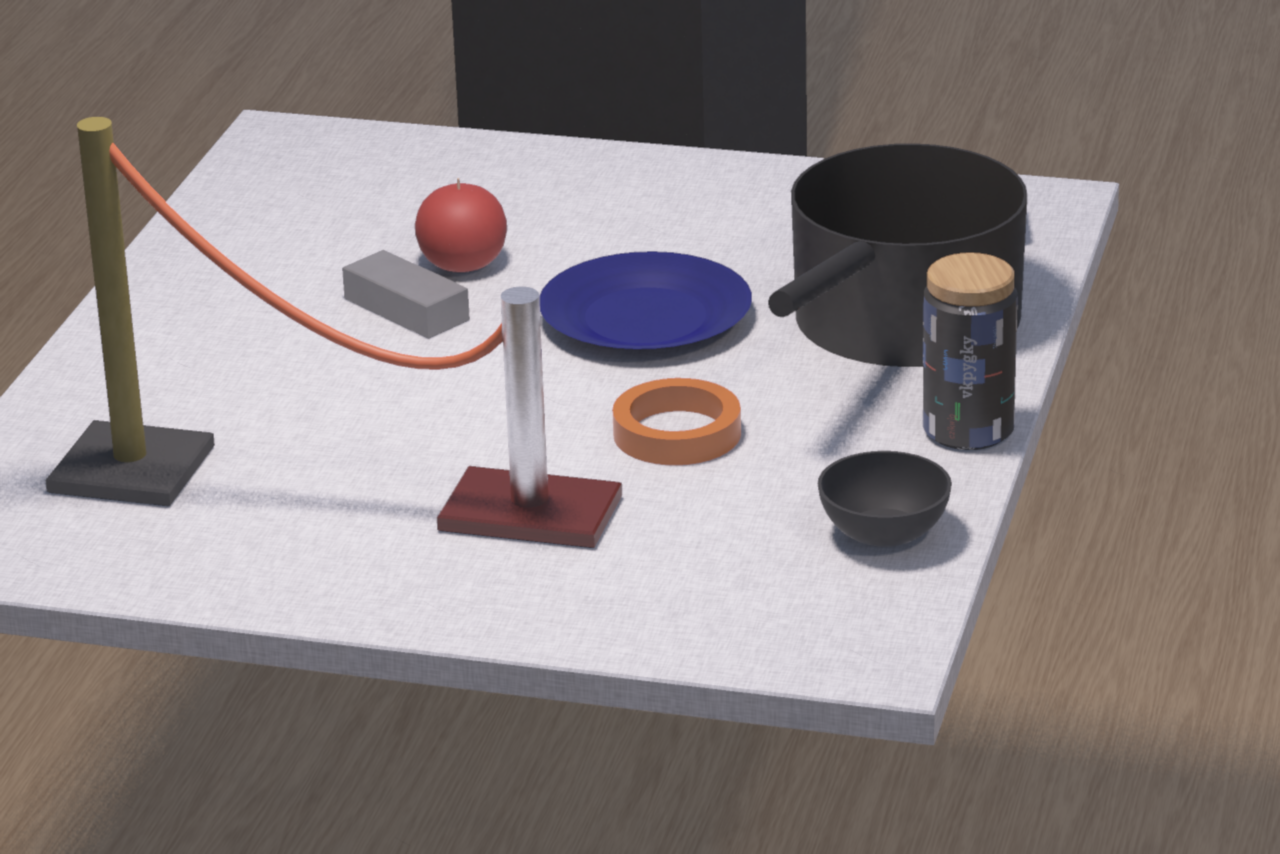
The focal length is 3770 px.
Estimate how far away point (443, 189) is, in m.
3.313
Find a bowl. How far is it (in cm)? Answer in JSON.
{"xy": [884, 496], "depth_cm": 294.6}
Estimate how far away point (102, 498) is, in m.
2.998
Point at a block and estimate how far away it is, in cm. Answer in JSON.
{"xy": [406, 293], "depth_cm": 323.0}
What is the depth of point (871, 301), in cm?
313.2
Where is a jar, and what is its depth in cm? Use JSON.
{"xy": [969, 351], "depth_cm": 297.9}
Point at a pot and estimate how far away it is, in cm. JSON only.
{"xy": [892, 209], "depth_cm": 329.7}
